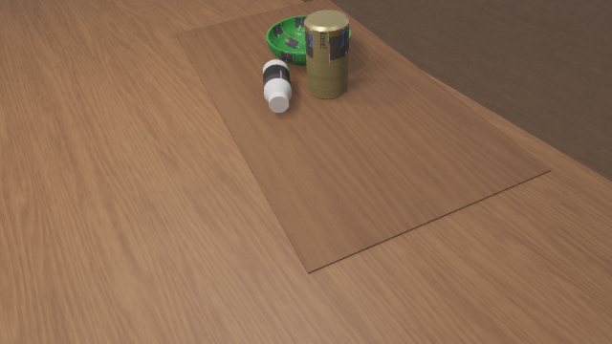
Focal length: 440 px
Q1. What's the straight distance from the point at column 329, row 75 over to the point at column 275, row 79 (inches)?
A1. 3.2 inches

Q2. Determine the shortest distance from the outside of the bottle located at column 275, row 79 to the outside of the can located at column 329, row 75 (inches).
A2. 1.1 inches

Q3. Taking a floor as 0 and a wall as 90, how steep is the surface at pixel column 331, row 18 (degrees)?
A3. 0°

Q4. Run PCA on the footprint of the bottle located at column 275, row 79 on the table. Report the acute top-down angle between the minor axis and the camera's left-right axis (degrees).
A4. 3°

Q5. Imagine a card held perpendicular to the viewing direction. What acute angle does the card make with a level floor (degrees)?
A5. 47°

